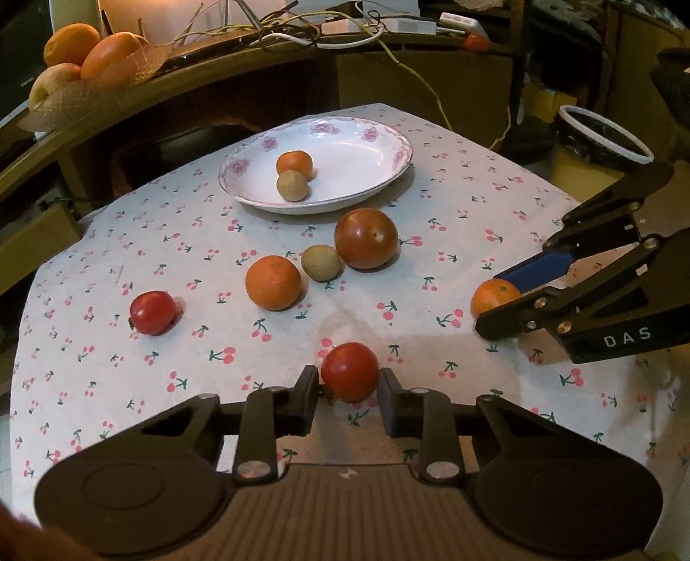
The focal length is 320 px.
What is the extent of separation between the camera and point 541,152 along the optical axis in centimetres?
85.3

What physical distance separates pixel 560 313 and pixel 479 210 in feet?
0.54

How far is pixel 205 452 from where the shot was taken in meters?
0.07

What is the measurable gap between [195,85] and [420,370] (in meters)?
0.41

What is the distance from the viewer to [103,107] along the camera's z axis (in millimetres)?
238

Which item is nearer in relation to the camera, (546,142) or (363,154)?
(363,154)

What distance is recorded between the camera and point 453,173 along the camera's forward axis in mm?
300

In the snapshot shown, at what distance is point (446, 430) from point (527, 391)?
0.359 feet

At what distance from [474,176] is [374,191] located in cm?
12.9

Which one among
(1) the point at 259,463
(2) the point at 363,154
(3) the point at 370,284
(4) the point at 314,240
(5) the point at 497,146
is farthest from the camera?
(5) the point at 497,146

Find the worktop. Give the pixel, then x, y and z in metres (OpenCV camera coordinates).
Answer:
(446, 345), at (0.058, 0.027, 0.181)

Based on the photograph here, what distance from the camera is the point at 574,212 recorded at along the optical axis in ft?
0.52

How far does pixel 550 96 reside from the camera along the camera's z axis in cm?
75.9

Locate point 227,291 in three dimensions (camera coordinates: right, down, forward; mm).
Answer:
(-86, -6, 222)

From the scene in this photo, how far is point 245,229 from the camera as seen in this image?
0.26 metres

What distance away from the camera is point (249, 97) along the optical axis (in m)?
0.43

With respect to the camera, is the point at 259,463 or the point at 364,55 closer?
the point at 259,463

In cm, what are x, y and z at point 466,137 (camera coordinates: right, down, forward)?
(24.7, -33.4, 57.3)
